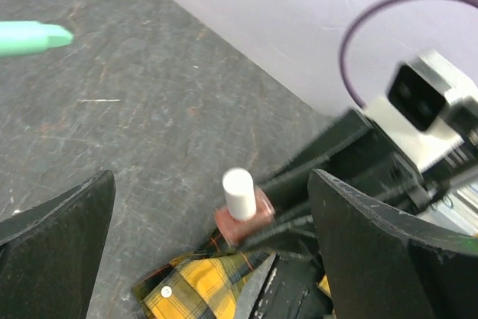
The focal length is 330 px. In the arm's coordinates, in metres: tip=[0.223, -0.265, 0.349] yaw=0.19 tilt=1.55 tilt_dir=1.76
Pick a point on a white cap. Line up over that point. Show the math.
White cap: at (236, 179)
Going straight down, the gripper lands at: (108, 313)
Offset right in the picture ≈ 0.021 m
Offset up in the picture ≈ 0.013 m
Picture right, in the arm's axes = (cos(yaw), sin(yaw)) = (cos(0.19), sin(0.19)) = (0.982, 0.189)
Picture up, in the arm's axes = (-sin(yaw), cos(yaw)) = (-0.189, 0.982)
Move = offset right · picture right + offset up · picture up = 0.021 · (0.982, 0.189) + 0.013 · (-0.189, 0.982) = (0.018, 0.017) m
New position = tip + move = (0.223, -0.265) + (0.018, 0.017) = (0.241, -0.248) m
Distance to move = √(0.018² + 0.017²) = 0.025 m
Lined up before the move (within 0.02 m)? 0.025 ≥ 0.02, so no
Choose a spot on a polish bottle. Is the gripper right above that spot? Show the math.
Polish bottle: at (245, 215)
Going straight down, the gripper lands at: (108, 313)
Offset right in the picture ≈ 0.036 m
Offset up in the picture ≈ 0.004 m
Picture right, in the arm's axes = (cos(yaw), sin(yaw)) = (cos(0.19), sin(0.19)) = (0.982, 0.189)
Picture up, in the arm's axes = (-sin(yaw), cos(yaw)) = (-0.189, 0.982)
Move = offset right · picture right + offset up · picture up = 0.036 · (0.982, 0.189) + 0.004 · (-0.189, 0.982) = (0.035, 0.011) m
New position = tip + move = (0.223, -0.265) + (0.035, 0.011) = (0.258, -0.254) m
Distance to move = √(0.035² + 0.011²) = 0.037 m
Lined up (within 0.02 m)? 0.037 ≥ 0.02, so no
